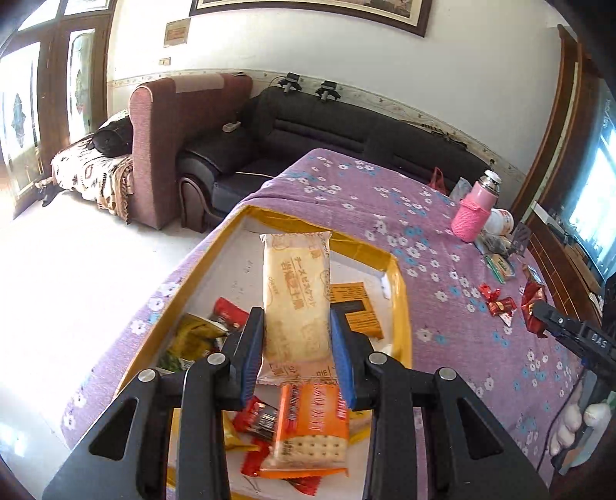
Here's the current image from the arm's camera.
**How far from the camera would you say the maroon armchair is (centimeters)? A rough figure will do.**
106 cm

**Locate the long cream biscuit packet with one point.**
(294, 292)

**Next, the distance between the open yellow-rimmed box near (400, 308) and the surface at (477, 131). I need it in centimeters. A rough figure will do.**
183 cm

**How far away does the dark sofa near (346, 131) sit from the point where this was shot (centimeters)? A rough figure will do.**
134 cm

